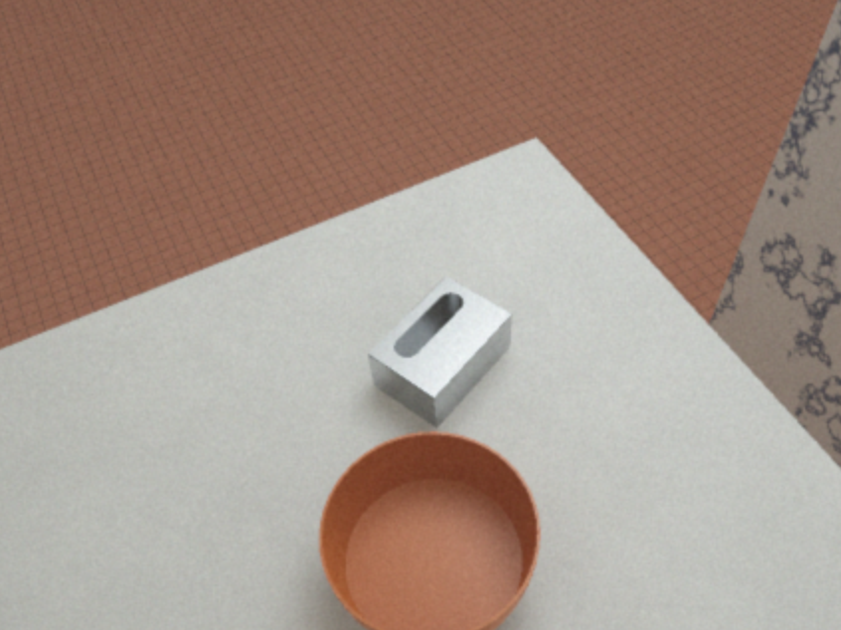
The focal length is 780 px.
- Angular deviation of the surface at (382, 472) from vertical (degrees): 9 degrees
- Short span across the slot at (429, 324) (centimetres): 1.7 centimeters
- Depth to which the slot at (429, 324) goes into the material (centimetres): 3.1 centimeters
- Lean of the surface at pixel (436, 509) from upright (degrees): 90 degrees
